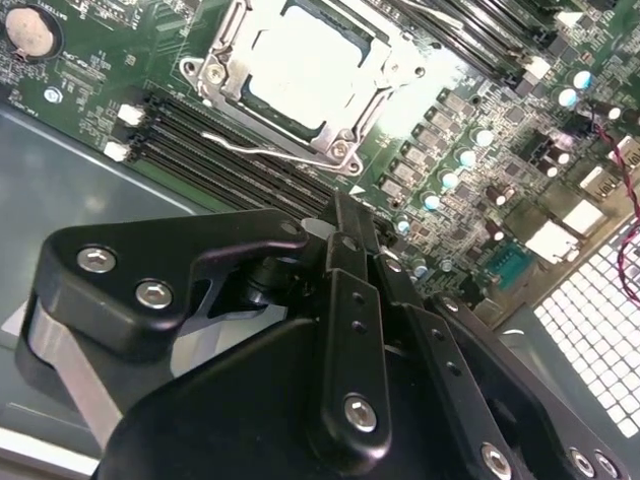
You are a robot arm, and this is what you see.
- How far off is the socket seen at (224, 67) from whoever took this picture, in mm? Digits only.
= 187
- Camera distance of the point at (577, 90), in mm? Digits only.
= 197
- closer to camera: the point at (457, 136) or the point at (100, 379)?
= point at (100, 379)
